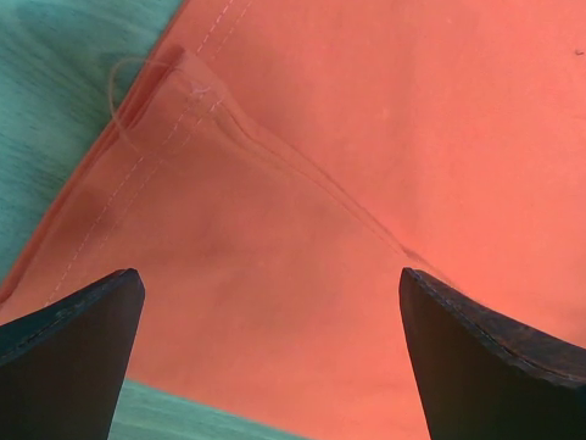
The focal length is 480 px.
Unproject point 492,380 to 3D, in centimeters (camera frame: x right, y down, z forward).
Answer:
(3.6, 2.9, 8.5)

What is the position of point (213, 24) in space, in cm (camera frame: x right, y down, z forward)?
(-2.7, -6.7, 16.5)

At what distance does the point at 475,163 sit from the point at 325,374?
0.129m

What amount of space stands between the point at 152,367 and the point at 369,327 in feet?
0.352

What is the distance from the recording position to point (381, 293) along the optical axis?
238mm

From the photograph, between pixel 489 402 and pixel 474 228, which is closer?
pixel 489 402

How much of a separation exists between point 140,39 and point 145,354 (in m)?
0.123

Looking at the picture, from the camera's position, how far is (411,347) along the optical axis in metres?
0.145

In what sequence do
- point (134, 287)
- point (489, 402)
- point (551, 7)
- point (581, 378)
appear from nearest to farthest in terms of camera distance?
point (581, 378) < point (489, 402) < point (134, 287) < point (551, 7)

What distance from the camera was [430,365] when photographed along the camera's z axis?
0.122 m

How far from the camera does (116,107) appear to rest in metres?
0.162

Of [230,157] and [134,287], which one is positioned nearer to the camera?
[134,287]

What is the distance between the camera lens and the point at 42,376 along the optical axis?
9.0cm

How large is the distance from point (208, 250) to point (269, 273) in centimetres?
3.0

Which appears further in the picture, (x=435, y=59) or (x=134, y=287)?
(x=435, y=59)

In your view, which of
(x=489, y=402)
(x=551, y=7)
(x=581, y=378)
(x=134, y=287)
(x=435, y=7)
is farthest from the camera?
(x=551, y=7)

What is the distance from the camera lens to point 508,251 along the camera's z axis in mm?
264

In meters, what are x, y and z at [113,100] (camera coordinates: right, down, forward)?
(-0.061, -0.040, 0.161)

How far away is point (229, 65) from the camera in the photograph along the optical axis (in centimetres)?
17.2

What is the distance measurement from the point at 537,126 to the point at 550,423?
0.209m

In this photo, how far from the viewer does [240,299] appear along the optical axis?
0.207 m

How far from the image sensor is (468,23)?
204 mm

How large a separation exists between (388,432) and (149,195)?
0.654ft
